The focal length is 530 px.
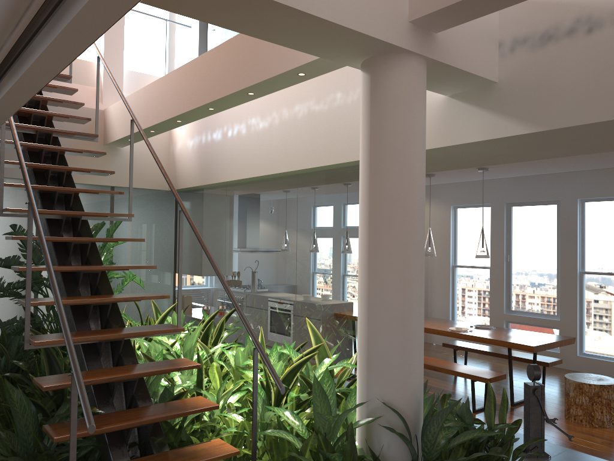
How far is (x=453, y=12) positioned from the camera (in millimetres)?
2372

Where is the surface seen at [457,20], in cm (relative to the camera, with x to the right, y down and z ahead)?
(69, -97, 245)

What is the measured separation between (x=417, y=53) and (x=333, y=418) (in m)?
1.71

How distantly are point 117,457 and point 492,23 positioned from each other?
2903 mm

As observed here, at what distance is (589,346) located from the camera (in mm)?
7146

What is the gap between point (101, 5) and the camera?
137cm

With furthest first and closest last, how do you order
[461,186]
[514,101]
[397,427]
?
[461,186]
[514,101]
[397,427]

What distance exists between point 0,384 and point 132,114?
1954mm

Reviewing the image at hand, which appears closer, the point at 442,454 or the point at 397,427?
the point at 397,427

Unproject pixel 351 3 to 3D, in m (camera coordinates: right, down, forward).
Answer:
(0.19, -0.96, 2.25)

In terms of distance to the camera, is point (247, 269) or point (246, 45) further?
point (247, 269)

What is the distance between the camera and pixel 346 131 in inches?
154

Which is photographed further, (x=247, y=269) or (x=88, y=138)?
(x=247, y=269)

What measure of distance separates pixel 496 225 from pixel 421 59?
242 inches

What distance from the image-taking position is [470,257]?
865cm

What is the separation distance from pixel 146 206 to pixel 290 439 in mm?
4287

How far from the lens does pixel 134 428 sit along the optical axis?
2588 millimetres

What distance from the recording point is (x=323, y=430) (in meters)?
2.53

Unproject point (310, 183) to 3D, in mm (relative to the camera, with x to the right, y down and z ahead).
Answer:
(28, -394, 4455)

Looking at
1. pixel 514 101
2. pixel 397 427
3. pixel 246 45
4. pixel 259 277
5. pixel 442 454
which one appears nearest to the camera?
pixel 397 427

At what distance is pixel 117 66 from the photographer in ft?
19.6

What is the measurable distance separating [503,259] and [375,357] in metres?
6.17

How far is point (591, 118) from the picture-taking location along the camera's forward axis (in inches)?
101
